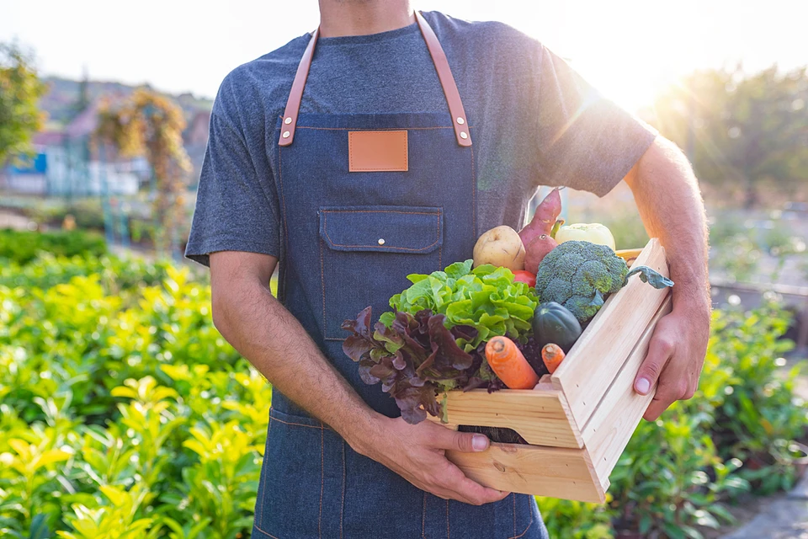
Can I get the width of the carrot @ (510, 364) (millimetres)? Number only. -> 36
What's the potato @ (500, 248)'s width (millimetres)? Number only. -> 68
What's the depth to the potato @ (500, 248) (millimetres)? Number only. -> 1245
